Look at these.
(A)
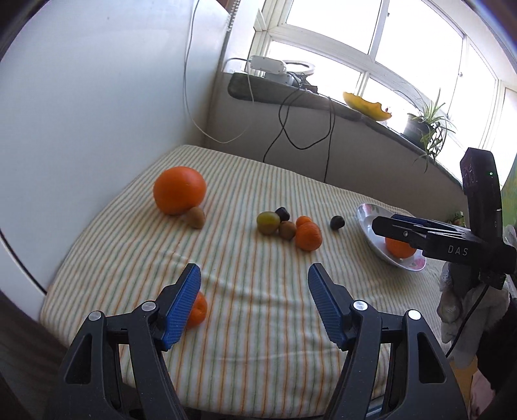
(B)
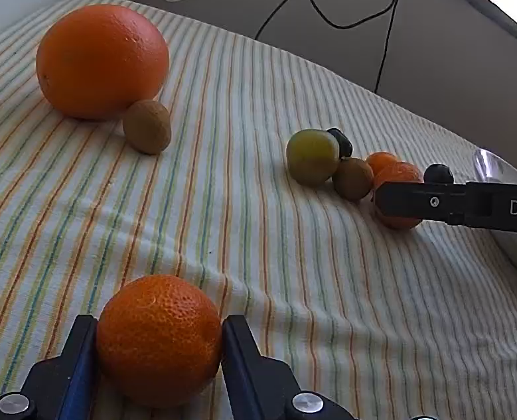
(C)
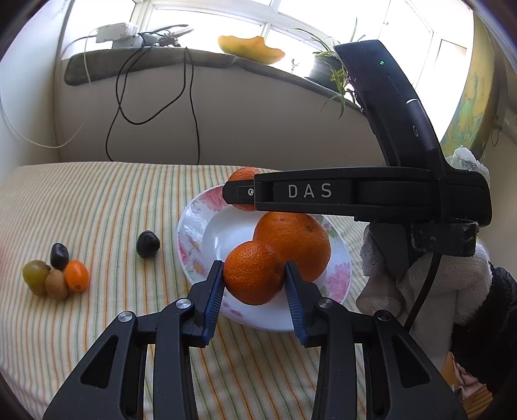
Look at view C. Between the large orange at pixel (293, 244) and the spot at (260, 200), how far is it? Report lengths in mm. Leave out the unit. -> 71
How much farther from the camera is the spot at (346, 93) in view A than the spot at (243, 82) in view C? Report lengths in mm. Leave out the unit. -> 153
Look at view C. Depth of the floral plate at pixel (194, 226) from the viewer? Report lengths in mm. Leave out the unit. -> 180
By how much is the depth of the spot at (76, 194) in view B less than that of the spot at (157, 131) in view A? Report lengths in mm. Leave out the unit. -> 169
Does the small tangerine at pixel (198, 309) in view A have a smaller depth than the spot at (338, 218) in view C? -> yes
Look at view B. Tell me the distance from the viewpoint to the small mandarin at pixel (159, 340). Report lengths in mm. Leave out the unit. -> 95
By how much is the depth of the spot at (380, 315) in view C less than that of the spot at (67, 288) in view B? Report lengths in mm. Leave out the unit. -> 63
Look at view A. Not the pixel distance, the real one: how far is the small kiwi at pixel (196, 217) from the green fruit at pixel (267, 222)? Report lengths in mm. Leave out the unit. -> 94
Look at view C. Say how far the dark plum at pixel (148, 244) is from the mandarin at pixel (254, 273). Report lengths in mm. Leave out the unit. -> 112
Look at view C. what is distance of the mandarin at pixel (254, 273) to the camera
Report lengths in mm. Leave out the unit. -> 98
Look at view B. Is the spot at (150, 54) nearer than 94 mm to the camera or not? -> no
